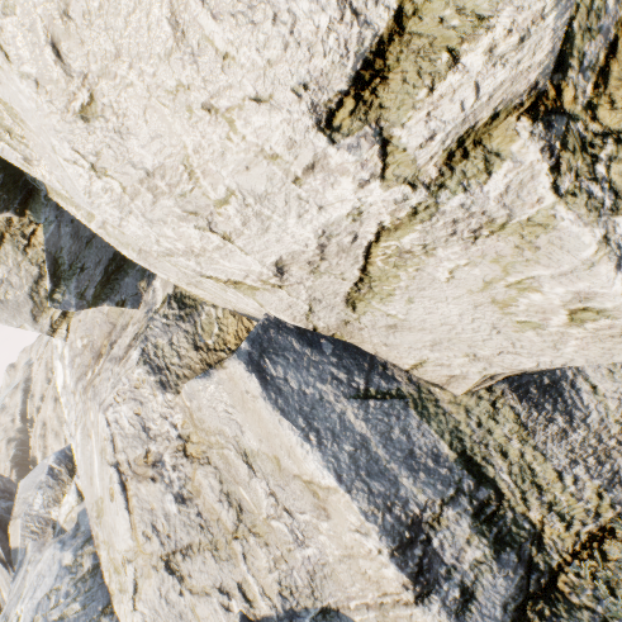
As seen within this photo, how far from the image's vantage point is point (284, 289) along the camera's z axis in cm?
555

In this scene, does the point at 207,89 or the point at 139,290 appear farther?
the point at 139,290

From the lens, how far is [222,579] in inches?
284

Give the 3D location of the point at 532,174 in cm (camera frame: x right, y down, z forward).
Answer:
(157, -97, 300)

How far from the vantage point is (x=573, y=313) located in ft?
11.7

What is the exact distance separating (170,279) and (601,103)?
256 inches

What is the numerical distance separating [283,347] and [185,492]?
396 cm

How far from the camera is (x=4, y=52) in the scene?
13.8 feet

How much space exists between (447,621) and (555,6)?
6280 mm

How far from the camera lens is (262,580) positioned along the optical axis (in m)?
6.87

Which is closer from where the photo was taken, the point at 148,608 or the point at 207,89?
the point at 207,89

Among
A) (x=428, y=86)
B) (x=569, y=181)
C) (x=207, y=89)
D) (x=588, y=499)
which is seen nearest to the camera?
(x=428, y=86)

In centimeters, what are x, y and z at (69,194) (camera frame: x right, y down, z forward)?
(-353, -168, 582)

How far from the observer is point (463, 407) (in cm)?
567

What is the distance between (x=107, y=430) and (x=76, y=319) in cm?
388

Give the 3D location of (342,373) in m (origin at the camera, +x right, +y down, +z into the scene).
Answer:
(0.45, 0.93, 5.97)

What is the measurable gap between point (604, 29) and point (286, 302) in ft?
13.5

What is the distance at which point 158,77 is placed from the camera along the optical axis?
143 inches

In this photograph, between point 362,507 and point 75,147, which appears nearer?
point 75,147

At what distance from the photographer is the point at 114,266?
8845 mm

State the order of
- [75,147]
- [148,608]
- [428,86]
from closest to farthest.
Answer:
[428,86], [75,147], [148,608]

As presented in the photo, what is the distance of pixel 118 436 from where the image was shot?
859 centimetres

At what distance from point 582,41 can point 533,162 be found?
0.73 m
